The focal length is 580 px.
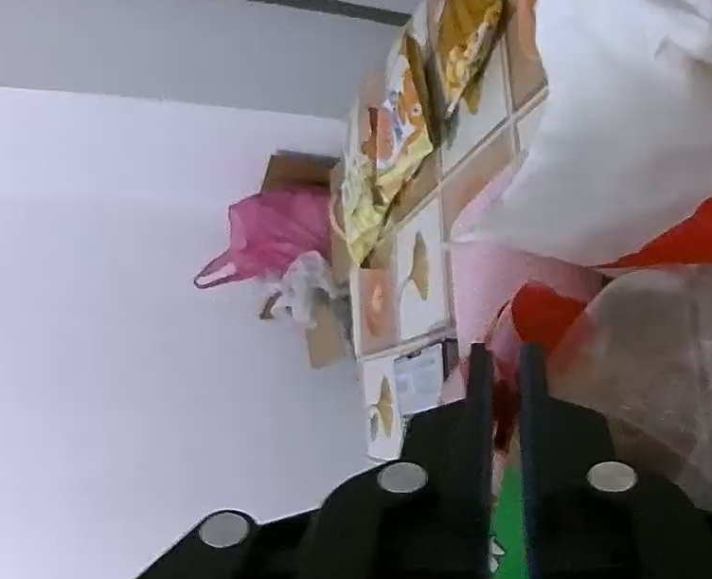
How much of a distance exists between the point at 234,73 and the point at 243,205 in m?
0.32

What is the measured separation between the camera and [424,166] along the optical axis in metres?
0.40

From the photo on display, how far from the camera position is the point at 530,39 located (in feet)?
0.87

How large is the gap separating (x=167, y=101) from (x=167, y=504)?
3.200ft

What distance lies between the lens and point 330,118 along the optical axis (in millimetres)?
1198

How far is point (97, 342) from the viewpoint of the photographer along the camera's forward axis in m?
1.37

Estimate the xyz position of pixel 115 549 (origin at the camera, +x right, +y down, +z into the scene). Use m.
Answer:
(-0.681, 0.690, 1.367)

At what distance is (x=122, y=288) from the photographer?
54.76 inches

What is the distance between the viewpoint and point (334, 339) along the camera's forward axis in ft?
4.28

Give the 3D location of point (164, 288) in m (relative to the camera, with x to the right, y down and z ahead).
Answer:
(-0.489, 0.007, 1.421)

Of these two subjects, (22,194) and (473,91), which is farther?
(22,194)

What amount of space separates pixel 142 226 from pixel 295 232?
1.352 feet

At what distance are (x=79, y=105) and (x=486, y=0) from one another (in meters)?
1.07

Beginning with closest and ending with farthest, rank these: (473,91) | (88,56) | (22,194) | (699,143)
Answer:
(699,143) → (473,91) → (88,56) → (22,194)

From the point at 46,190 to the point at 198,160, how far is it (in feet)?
1.41

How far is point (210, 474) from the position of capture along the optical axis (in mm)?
1442

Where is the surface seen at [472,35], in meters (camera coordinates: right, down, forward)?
(0.061, -0.141, 0.298)

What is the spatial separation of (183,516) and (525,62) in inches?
57.69

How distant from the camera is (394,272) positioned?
0.47 meters

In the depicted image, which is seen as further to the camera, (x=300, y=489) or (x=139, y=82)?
(x=300, y=489)

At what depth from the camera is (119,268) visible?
1387 millimetres

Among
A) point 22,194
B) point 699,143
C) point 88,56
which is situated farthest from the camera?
point 22,194
